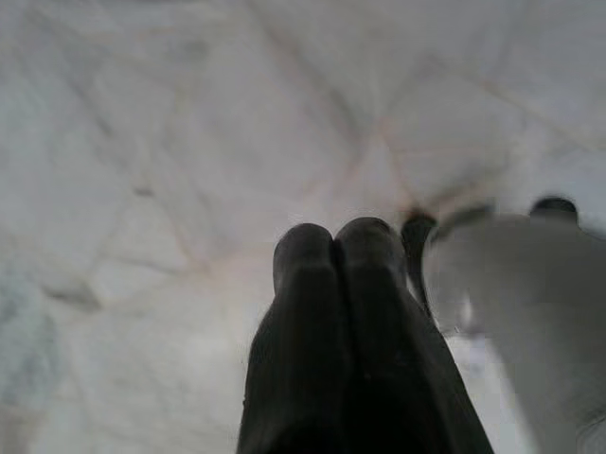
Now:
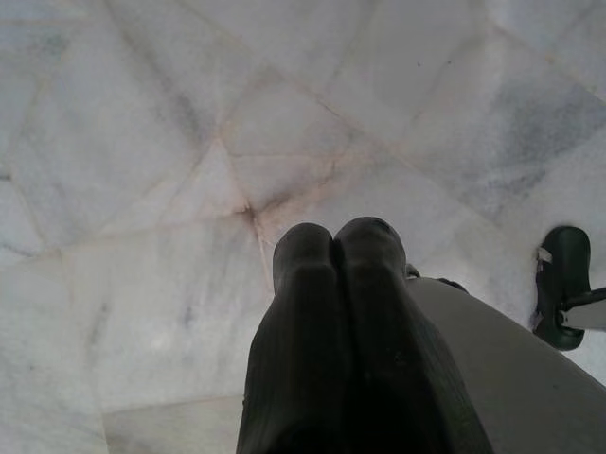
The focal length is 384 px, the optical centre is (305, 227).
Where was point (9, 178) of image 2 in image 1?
[150, 193]
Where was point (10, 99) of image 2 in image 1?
[148, 111]
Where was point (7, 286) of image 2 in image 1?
[152, 306]
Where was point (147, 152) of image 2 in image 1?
[299, 155]
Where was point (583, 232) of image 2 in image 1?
out of view
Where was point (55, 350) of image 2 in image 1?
[206, 369]
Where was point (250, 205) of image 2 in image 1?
[416, 203]
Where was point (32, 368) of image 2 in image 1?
[183, 389]
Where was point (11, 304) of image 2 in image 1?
[157, 324]
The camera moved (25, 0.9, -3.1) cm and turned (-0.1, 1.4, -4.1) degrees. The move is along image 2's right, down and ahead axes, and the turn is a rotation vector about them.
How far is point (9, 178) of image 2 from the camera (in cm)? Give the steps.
Match in image 1: (150, 193)
Lens distortion: small
Corrected for the turn = (150, 193) rotated by (0.1, -1.4, 4.1) degrees = (142, 181)
Parallax in x = 142 − 9 = 133 px
Pixels from centre = 142 − 305 = -163 px
Depth = (focal length × move right − pixels from centre × move ahead) ÷ parallax = (384 × 25 − (-163) × (-3.1)) ÷ 133 = (9600 − 505.3) ÷ 133 = 9094.7 ÷ 133 = 68.4 cm
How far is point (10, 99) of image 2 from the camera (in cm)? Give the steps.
Match in image 1: (148, 111)
Lens distortion: small
Corrected for the turn = (148, 111) rotated by (0.1, -1.4, 4.1) degrees = (146, 98)
Parallax in x = 146 − 10 = 136 px
Pixels from centre = 146 − 305 = -159 px
Depth = (focal length × move right − pixels from centre × move ahead) ÷ parallax = (384 × 25 − (-159) × (-3.1)) ÷ 136 = (9600 − 492.9) ÷ 136 = 9107.1 ÷ 136 = 67.0 cm
